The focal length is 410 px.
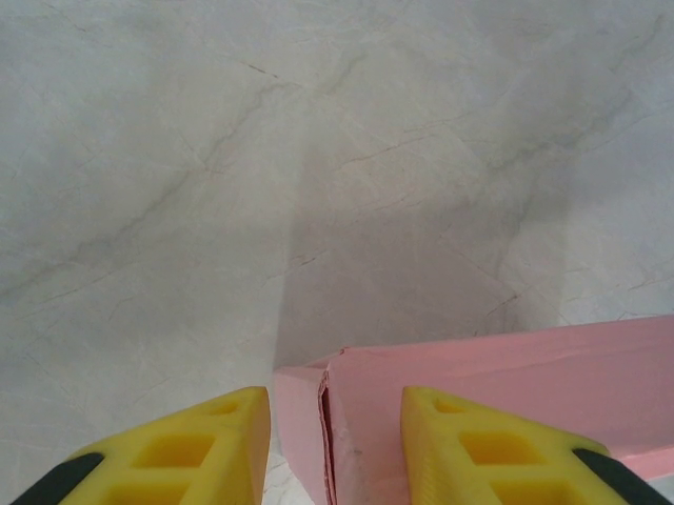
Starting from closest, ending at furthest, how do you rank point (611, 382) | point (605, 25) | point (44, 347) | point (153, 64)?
point (611, 382) → point (44, 347) → point (153, 64) → point (605, 25)

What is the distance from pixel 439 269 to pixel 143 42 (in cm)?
20.6

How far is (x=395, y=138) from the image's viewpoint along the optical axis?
249mm

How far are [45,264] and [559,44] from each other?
0.36 meters

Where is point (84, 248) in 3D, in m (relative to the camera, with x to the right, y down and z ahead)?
(-0.115, -0.002, 0.192)

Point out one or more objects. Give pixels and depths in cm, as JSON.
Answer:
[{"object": "paper box", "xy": [506, 368], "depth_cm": 11.3}]

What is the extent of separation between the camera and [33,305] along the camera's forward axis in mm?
181

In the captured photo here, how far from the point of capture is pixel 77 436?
17.5cm

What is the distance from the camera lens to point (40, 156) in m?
0.20

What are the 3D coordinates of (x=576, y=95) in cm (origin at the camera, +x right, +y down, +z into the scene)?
(17.8, -11.5, 29.6)

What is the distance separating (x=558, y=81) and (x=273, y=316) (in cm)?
26.3

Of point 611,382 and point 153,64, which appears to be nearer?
point 611,382

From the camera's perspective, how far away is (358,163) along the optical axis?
238 mm

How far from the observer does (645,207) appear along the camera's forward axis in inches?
11.35

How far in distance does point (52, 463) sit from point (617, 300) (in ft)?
1.05

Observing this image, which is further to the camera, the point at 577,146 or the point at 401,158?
the point at 577,146

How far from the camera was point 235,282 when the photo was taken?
0.21m

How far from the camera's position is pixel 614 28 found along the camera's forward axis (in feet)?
1.06
